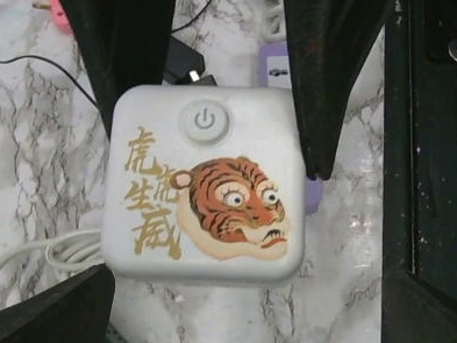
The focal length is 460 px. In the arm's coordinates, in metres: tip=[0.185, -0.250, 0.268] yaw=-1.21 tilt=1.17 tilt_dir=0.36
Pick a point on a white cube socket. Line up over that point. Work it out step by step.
White cube socket: at (204, 184)
Where the gripper would land: (247, 277)
Error right in the picture ~ -0.012 m
Error up in the picture ~ 0.020 m
Picture right, in the arm's axes = (cos(yaw), sin(yaw)) = (cos(-1.21), sin(-1.21)) = (0.353, -0.936)
Picture up, in the arm's axes = (-sin(yaw), cos(yaw)) = (0.936, 0.353)
Move = error right * picture right + error up * picture up = -0.012 * (0.353, -0.936) + 0.020 * (0.936, 0.353) = (0.014, 0.018) m
Goal = tip + move = (0.185, -0.250) + (0.014, 0.018) = (0.199, -0.232) m
Length of the move = sqrt(0.014**2 + 0.018**2) = 0.023 m
Already lined up (within 0.02 m)? 0.023 >= 0.02, so no
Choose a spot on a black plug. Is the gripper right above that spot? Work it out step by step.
Black plug: at (191, 58)
Where the gripper would land: (247, 277)
Error right in the picture ~ -0.064 m
Error up in the picture ~ 0.244 m
Picture right, in the arm's axes = (cos(yaw), sin(yaw)) = (cos(-1.21), sin(-1.21)) = (0.353, -0.936)
Picture up, in the arm's axes = (-sin(yaw), cos(yaw)) = (0.936, 0.353)
Move = error right * picture right + error up * picture up = -0.064 * (0.353, -0.936) + 0.244 * (0.936, 0.353) = (0.206, 0.146) m
Goal = tip + move = (0.185, -0.250) + (0.206, 0.146) = (0.391, -0.104) m
Length of the move = sqrt(0.206**2 + 0.146**2) = 0.252 m
Lined up (within 0.02 m)? 0.252 >= 0.02, so no
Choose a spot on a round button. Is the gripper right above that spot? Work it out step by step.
Round button: at (204, 120)
Where the gripper would land: (247, 277)
Error right in the picture ~ -0.011 m
Error up in the picture ~ 0.038 m
Picture right, in the arm's axes = (cos(yaw), sin(yaw)) = (cos(-1.21), sin(-1.21)) = (0.353, -0.936)
Picture up, in the arm's axes = (-sin(yaw), cos(yaw)) = (0.936, 0.353)
Move = error right * picture right + error up * picture up = -0.011 * (0.353, -0.936) + 0.038 * (0.936, 0.353) = (0.032, 0.024) m
Goal = tip + move = (0.185, -0.250) + (0.032, 0.024) = (0.217, -0.226) m
Length of the move = sqrt(0.032**2 + 0.024**2) = 0.040 m
Lined up (within 0.02 m)? 0.040 >= 0.02, so no
